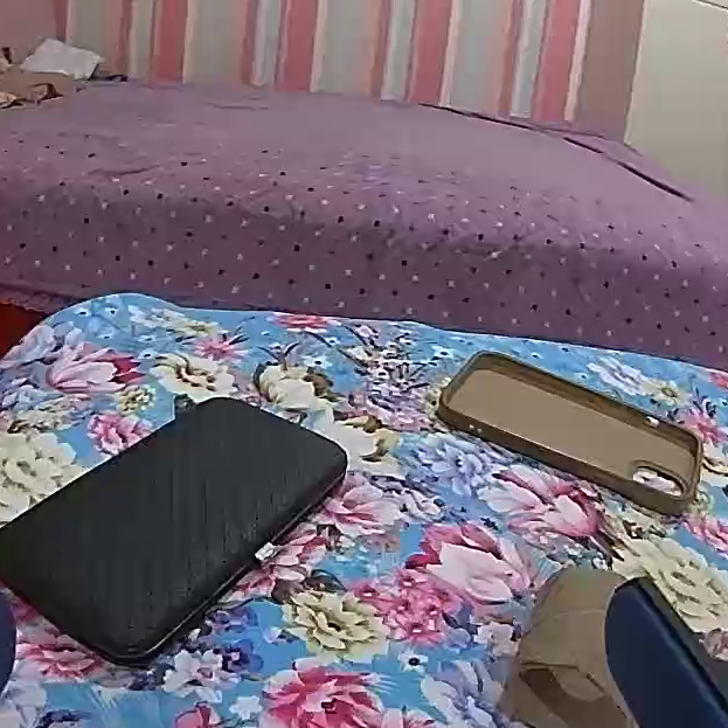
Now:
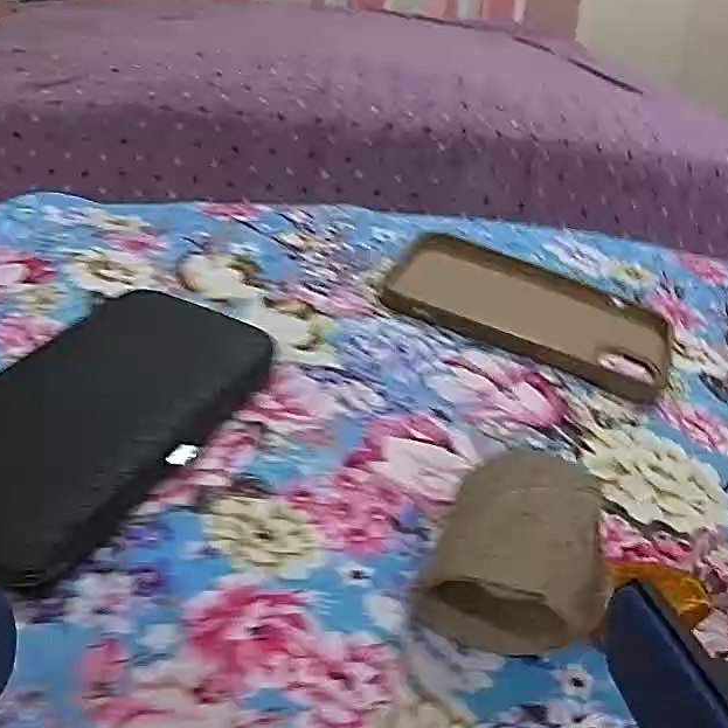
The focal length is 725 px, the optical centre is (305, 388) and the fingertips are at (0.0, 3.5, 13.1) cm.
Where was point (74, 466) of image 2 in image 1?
[168, 556]
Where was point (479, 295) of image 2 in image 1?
[527, 412]
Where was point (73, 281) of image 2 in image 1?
[159, 383]
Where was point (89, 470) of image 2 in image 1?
[182, 560]
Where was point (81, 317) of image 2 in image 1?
[169, 419]
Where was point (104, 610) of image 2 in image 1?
[197, 682]
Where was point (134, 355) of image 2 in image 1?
[220, 458]
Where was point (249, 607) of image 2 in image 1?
[321, 685]
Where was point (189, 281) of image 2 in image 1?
[266, 390]
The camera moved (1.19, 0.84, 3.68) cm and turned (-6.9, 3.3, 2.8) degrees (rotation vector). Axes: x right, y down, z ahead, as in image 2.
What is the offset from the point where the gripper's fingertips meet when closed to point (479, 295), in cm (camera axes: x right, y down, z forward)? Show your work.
Same point in image 1: (527, 412)
Lens distortion: too large to triangulate
Estimated depth ≈ 35.7 cm
Right of the camera ≈ 8.8 cm
Down from the camera ≈ -4.7 cm
Offset = (right, down, depth) - fingertips = (8.8, -4.7, 35.7) - (0.0, 3.5, 13.1) = (8.8, -8.2, 22.6) cm
Between the fingers? no
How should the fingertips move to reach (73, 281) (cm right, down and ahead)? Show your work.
Same point in image 1: (159, 383)
Lens distortion: too large to triangulate
Estimated depth ≈ 33.1 cm
Right of the camera ≈ -11.1 cm
Down from the camera ≈ -5.1 cm
Offset = (right, down, depth) - fingertips = (-11.1, -5.1, 33.1) - (0.0, 3.5, 13.1) = (-11.1, -8.6, 20.0) cm
Between the fingers? no
